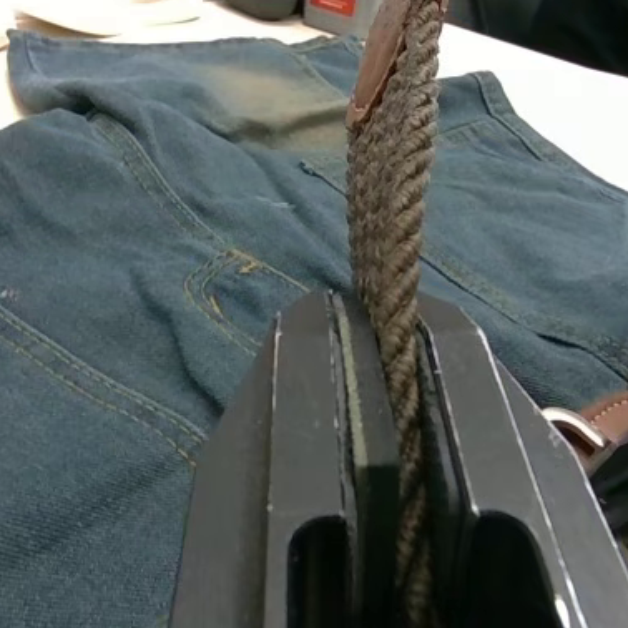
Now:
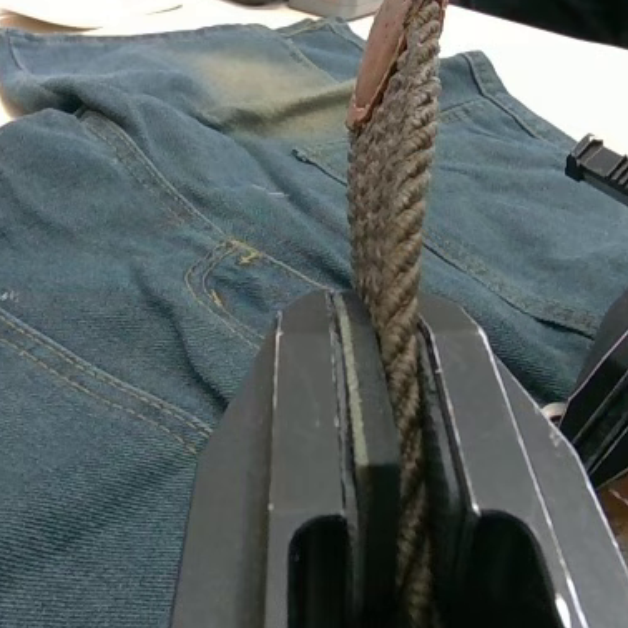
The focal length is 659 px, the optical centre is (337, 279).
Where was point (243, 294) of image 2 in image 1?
[242, 303]
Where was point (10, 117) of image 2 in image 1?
[21, 116]
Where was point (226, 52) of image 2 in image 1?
[239, 64]
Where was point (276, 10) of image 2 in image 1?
[291, 27]
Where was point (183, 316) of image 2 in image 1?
[181, 322]
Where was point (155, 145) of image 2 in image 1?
[163, 151]
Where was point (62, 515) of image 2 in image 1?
[49, 514]
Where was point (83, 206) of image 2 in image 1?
[88, 208]
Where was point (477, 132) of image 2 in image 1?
[484, 152]
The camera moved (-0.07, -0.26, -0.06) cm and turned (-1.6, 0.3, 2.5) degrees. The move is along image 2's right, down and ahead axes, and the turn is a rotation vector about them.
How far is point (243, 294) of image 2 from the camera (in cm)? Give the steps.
In image 1: (242, 303)
Lens distortion: small
Without the rotation = (242, 303) rotated by (1.6, -0.3, -2.5) degrees = (239, 289)
Shift in y = 289 - 294 = -5 px, too small to triangulate
Depth by eye ≈ 24.6 cm
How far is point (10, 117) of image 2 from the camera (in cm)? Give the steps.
In image 1: (21, 116)
Lens distortion: small
Without the rotation = (21, 116) rotated by (1.6, -0.3, -2.5) degrees = (7, 110)
Shift in y = 110 - 117 = -7 px, too small to triangulate
Depth by eye ≈ 37.9 cm
